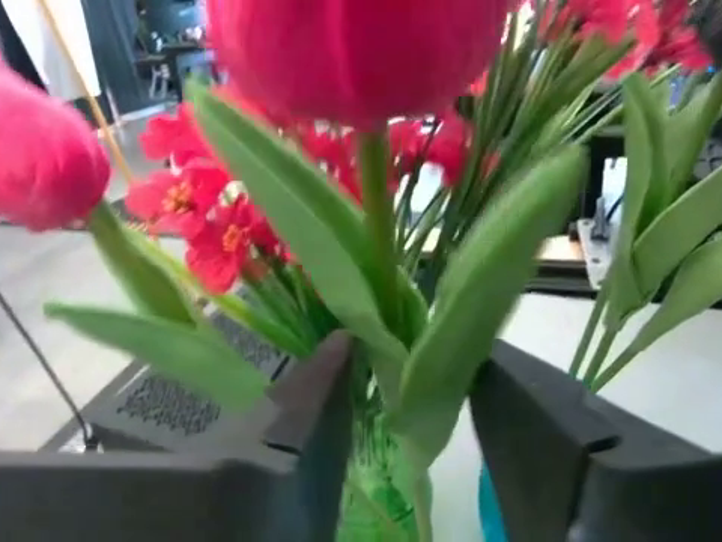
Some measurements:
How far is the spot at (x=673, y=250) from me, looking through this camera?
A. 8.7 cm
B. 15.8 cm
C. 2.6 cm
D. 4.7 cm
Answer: B. 15.8 cm
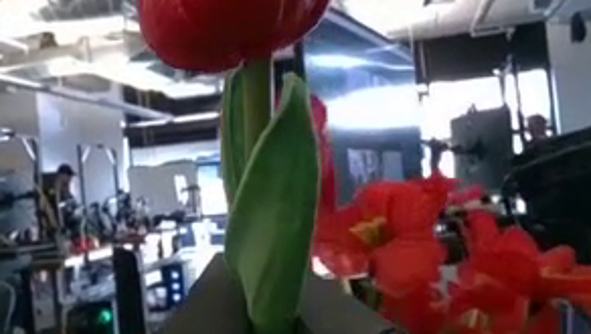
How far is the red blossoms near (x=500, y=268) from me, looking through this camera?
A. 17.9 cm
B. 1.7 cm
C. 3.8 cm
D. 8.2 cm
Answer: A. 17.9 cm
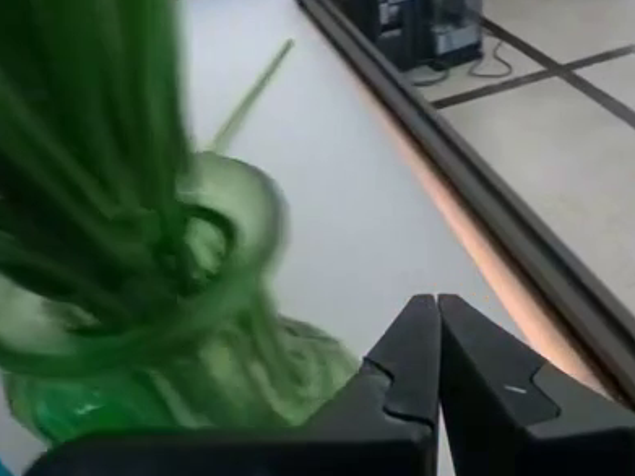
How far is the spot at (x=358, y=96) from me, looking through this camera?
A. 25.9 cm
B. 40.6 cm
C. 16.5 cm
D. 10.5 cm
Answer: B. 40.6 cm
